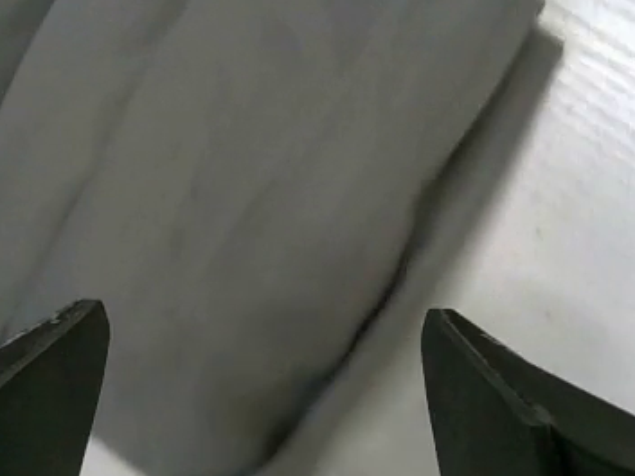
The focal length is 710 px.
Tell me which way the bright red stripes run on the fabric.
The fabric is plain grey, without red stripes.
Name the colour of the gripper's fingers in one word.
Black
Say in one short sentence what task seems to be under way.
The gripper seems to be getting ready to handle a piece of cloth, perhaps to pick it up or fold it.
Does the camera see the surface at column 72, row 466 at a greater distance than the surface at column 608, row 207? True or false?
false
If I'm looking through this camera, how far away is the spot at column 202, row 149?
Its depth is about 0.288 m.
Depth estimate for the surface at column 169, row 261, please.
0.290 m or so.
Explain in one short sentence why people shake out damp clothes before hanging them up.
Shaking them out loosens creases and helps them dry more evenly.
